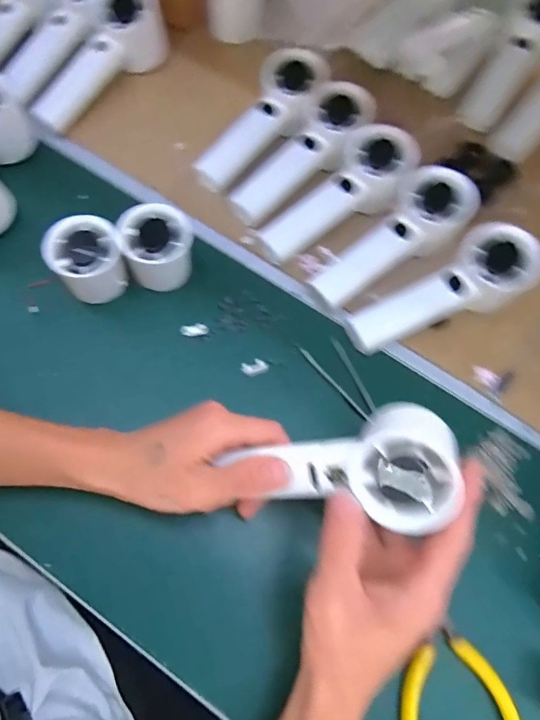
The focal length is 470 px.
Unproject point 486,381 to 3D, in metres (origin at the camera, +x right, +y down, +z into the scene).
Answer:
(0.182, 0.019, 0.413)

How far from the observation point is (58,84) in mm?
446

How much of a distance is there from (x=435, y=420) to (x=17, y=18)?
21.21 inches

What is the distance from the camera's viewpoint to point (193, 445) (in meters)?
0.304

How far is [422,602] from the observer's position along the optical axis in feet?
0.845

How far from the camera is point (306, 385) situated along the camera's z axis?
0.408 metres

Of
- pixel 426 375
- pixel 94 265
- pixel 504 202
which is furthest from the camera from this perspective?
pixel 504 202

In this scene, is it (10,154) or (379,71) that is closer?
(10,154)

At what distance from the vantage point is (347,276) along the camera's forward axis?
421 mm

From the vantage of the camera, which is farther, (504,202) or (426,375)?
(504,202)

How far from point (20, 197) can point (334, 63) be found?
0.355 meters

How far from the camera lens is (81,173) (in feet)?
1.453

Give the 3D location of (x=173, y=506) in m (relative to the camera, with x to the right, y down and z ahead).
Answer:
(-0.063, 0.094, 0.296)

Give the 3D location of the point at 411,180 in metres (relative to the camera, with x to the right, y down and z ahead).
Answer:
(0.121, -0.155, 0.422)

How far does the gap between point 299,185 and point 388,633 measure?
364mm

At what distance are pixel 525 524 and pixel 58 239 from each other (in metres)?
0.434

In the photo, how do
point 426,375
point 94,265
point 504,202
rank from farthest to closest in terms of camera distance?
point 504,202 → point 426,375 → point 94,265

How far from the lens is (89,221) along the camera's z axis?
1.233ft

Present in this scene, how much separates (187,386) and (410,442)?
0.726 ft

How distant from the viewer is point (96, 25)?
17.72 inches

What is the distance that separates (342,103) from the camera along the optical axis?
1.475 ft

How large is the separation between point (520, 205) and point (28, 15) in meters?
0.525
